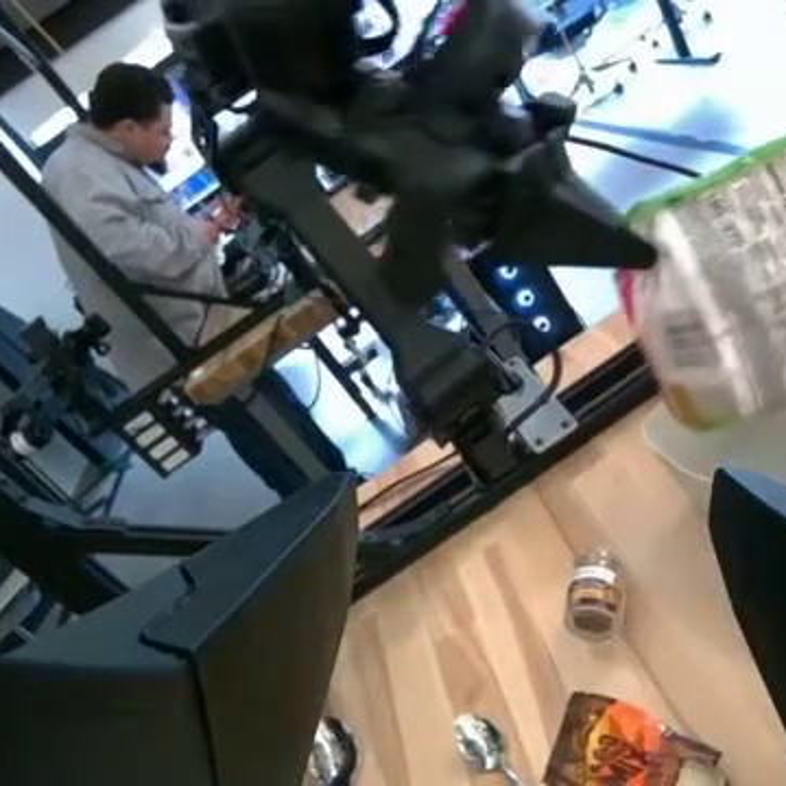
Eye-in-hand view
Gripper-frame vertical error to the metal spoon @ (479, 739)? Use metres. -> down: 0.338 m
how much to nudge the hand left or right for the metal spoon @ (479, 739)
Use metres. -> left: 0.014 m
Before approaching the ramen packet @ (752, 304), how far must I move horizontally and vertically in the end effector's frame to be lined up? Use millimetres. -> right: 112 mm / down: 23 mm
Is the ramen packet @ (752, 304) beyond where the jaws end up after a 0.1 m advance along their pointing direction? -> yes
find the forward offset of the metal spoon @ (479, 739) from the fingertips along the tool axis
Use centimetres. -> 27.2 cm
